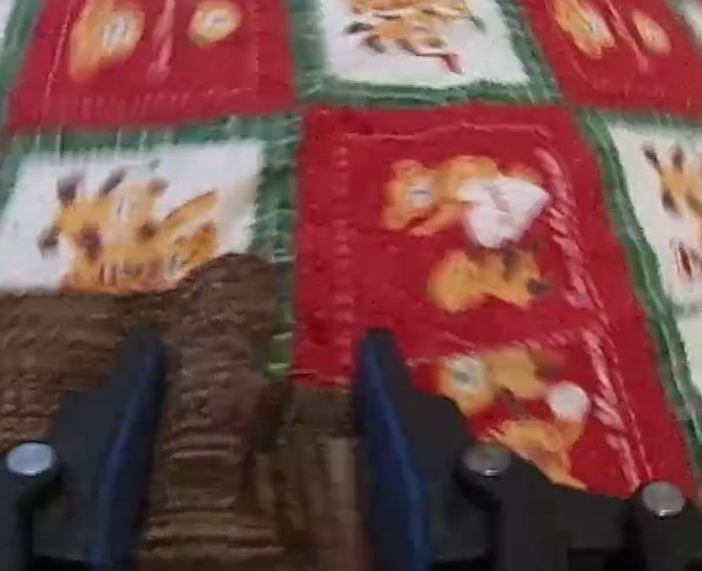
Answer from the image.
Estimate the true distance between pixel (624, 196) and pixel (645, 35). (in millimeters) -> about 106 mm
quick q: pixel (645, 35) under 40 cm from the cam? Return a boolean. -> true
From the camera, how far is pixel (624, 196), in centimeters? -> about 17.6 cm
